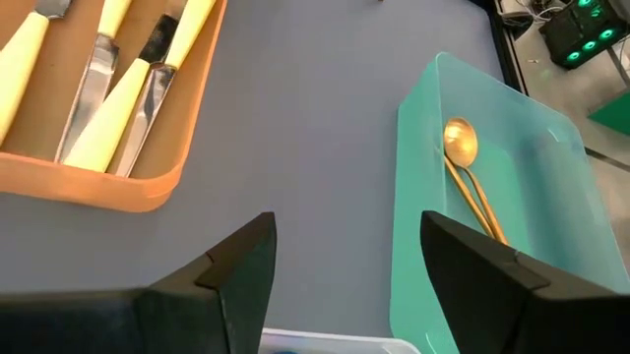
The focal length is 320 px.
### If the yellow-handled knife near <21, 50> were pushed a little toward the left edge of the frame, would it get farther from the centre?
yes

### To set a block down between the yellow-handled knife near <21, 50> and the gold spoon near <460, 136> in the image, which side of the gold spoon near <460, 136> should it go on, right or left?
left

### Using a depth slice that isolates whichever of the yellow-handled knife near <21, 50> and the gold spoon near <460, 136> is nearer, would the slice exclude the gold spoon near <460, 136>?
yes

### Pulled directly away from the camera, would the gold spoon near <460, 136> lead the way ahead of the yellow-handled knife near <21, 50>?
yes

